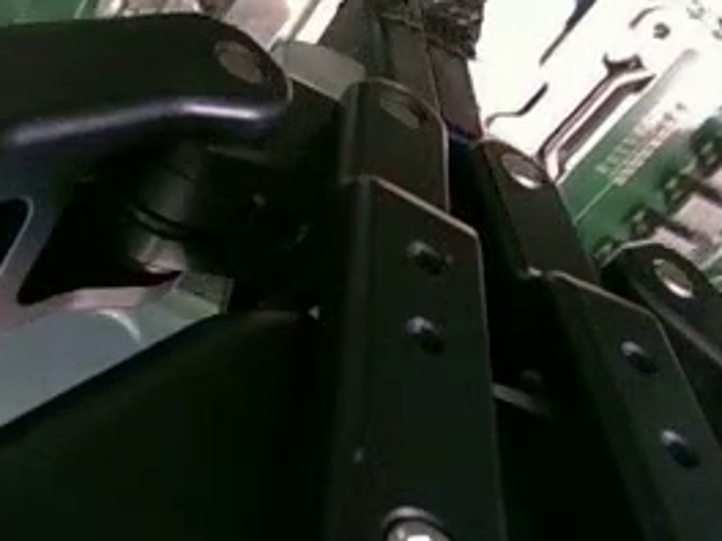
Seen from the camera, the surface at x=619, y=372 lies at a depth of 9.2 centimetres.
Relative to the camera, the surface at x=247, y=512 sits at a depth of 7.2 centimetres.
Of the two, the surface at x=247, y=337 and the surface at x=488, y=148, the one nearest the camera is the surface at x=247, y=337.
Along the camera's viewing axis, the surface at x=578, y=252 is 11.6 centimetres out.
Between the surface at x=488, y=148 and the surface at x=247, y=512, the distance is 6.4 centimetres.
The surface at x=373, y=536 has a depth from the camera of 6.6 centimetres.
